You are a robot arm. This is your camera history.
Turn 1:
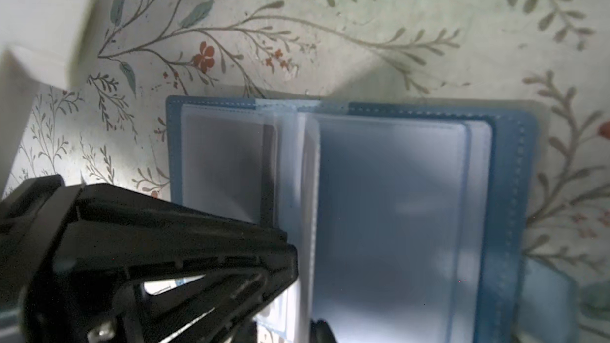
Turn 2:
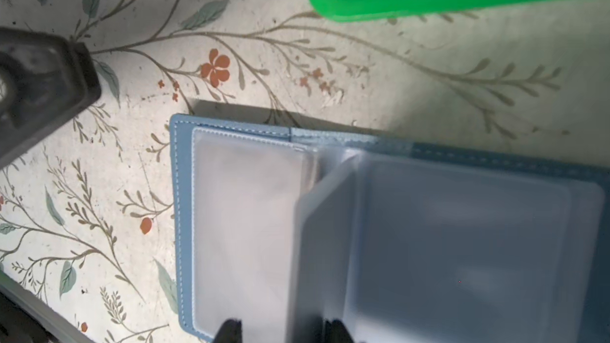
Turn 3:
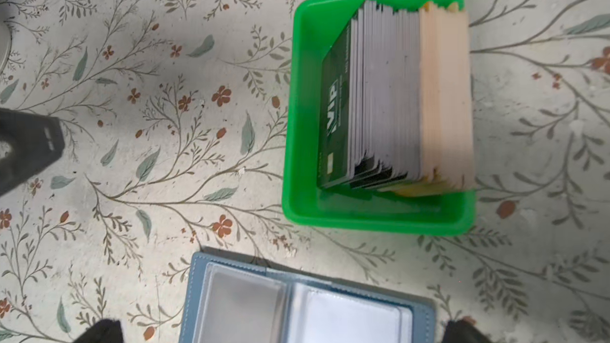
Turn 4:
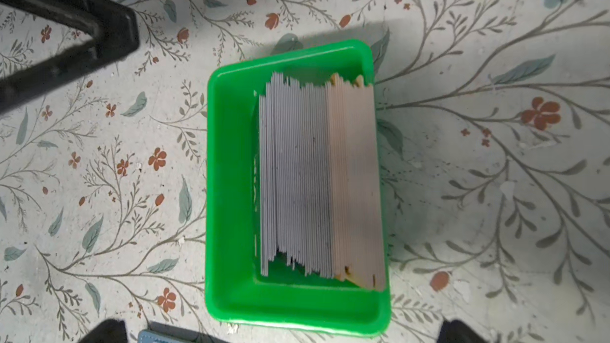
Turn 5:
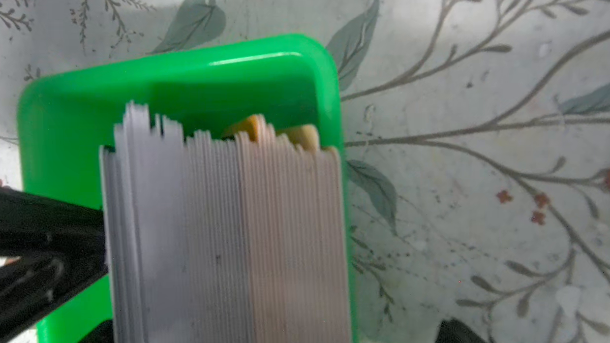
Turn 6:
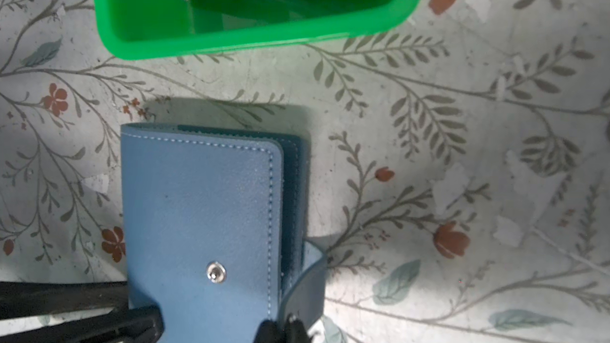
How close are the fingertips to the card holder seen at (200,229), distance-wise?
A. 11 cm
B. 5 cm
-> B.
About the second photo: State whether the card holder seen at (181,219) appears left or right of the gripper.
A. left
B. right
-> A.
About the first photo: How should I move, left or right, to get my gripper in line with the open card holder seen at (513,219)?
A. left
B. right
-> B.
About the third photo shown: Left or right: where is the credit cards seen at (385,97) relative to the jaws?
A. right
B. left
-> A.
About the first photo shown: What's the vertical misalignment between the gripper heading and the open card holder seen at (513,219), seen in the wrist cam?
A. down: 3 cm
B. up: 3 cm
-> B.
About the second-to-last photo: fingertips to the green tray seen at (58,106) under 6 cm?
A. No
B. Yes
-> A.
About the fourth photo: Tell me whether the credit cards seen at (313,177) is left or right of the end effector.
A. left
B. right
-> B.
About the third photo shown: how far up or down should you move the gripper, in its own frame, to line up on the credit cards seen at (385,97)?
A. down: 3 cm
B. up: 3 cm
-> B.
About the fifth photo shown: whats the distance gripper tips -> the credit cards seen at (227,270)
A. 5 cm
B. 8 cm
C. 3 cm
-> C.
